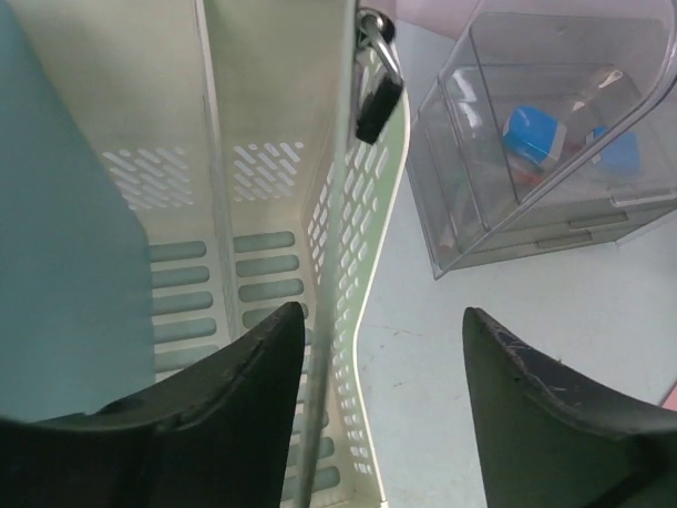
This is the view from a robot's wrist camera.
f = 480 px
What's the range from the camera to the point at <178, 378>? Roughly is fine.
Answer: 0.09 meters
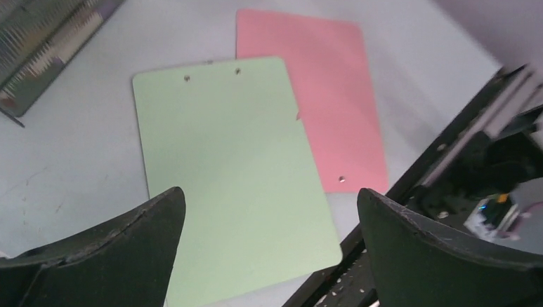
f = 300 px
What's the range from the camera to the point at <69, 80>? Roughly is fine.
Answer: 0.40 meters
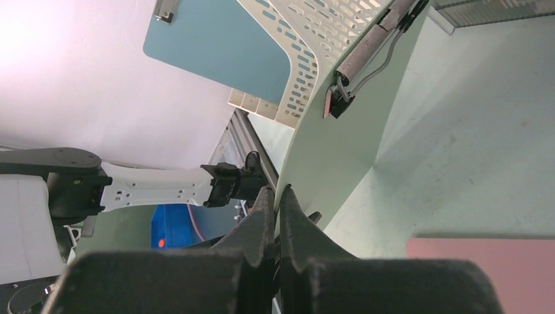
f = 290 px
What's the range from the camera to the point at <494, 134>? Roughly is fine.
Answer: 0.31 meters
